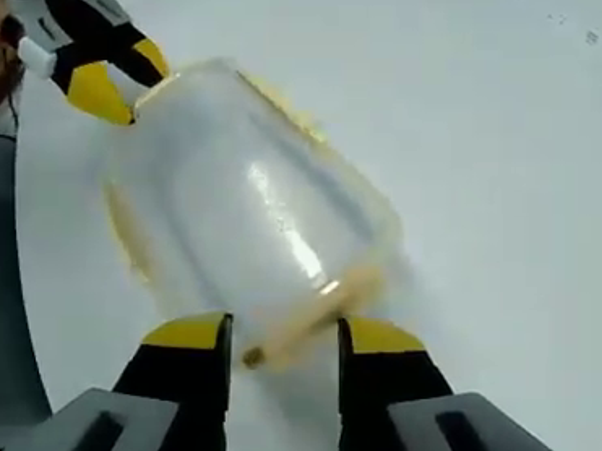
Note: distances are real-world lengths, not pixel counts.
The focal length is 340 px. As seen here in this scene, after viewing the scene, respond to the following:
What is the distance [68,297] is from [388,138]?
295 mm

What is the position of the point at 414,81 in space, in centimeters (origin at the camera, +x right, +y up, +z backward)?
(9.2, 11.0, -24.4)

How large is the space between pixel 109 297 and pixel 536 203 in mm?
316

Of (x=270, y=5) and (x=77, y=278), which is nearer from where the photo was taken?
(x=77, y=278)

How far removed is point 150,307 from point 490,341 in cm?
22.4

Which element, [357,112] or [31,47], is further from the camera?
[357,112]

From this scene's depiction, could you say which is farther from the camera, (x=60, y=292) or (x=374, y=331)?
(x=60, y=292)

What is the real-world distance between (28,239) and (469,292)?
40.7cm

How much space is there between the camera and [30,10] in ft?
0.462

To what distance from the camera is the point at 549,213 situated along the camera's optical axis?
18.3cm

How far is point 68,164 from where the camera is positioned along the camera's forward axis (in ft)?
1.027

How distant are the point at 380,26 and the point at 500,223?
0.680 ft

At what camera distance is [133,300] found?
0.768ft

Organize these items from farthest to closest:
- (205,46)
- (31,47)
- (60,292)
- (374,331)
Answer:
(205,46), (60,292), (31,47), (374,331)

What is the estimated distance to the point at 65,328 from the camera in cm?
23.8

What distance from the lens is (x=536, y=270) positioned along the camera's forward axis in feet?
0.574

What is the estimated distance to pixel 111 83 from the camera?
173 millimetres

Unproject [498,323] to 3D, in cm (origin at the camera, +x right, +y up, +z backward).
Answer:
(11.5, -6.1, -17.2)

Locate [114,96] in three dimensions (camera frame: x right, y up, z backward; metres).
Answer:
(-0.112, 0.075, -0.174)

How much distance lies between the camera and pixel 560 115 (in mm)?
201

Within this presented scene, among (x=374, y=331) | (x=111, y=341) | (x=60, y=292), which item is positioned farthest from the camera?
(x=60, y=292)

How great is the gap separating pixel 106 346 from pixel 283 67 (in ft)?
0.920

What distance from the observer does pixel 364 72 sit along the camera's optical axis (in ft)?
0.850
